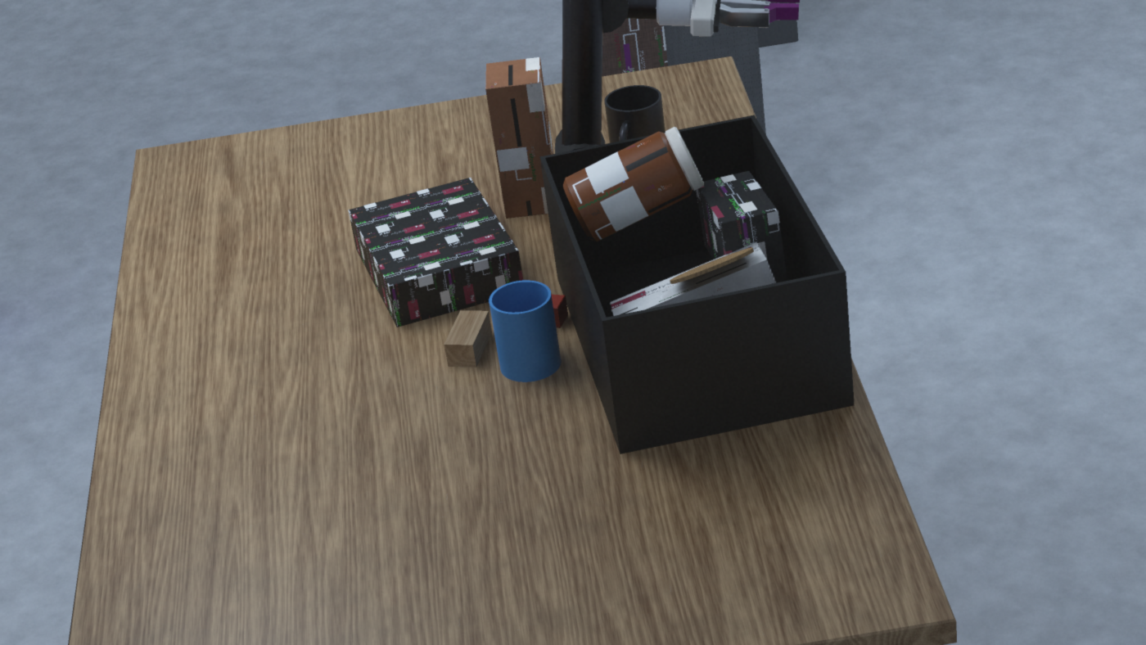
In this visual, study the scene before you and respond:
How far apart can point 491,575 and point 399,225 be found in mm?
643

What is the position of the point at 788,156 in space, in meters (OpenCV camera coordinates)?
(0.445, -0.342, 4.539)

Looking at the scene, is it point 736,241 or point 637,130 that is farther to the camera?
point 637,130

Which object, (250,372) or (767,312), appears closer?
(767,312)

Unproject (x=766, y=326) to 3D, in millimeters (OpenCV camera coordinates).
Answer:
(203, 4, 2302)

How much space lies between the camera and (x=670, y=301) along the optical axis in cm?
236.4

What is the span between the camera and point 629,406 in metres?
2.323

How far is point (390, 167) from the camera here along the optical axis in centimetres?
297.1

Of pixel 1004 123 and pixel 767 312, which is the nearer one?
pixel 767 312

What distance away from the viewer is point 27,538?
3732 millimetres

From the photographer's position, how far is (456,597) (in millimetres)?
2182

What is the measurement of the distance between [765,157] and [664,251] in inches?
7.57

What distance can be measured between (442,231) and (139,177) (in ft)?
1.868

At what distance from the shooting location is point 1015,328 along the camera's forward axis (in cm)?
390.6

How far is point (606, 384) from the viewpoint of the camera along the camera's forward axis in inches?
92.52

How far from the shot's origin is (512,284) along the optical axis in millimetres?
2499

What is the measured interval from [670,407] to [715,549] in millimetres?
197
